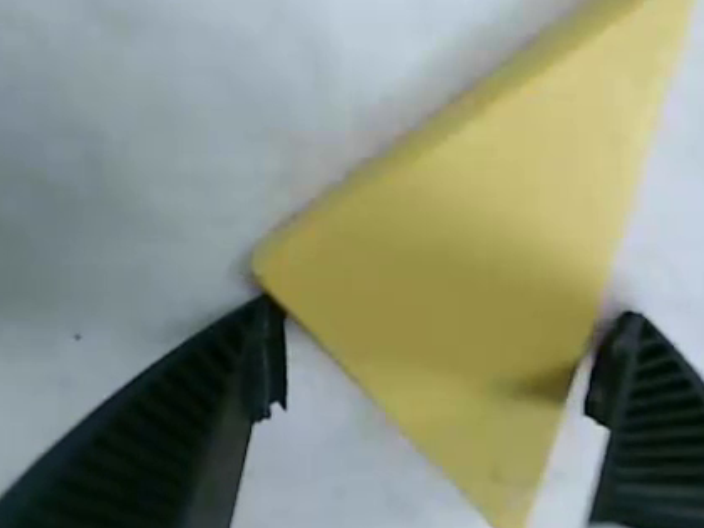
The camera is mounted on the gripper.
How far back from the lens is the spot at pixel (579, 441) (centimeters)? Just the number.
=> 12.9
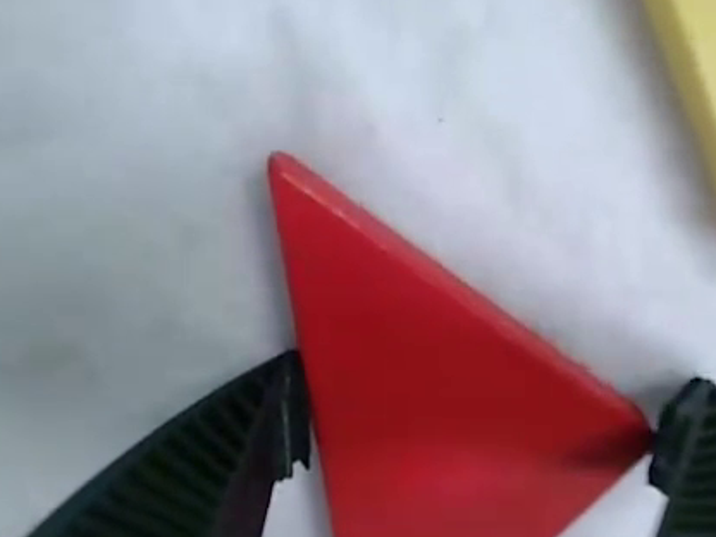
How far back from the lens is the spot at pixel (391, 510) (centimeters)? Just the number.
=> 12.1
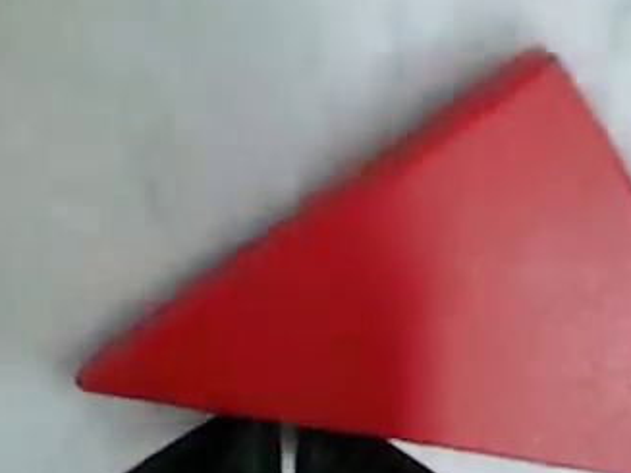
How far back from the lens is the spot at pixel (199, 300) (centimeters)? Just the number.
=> 11.2
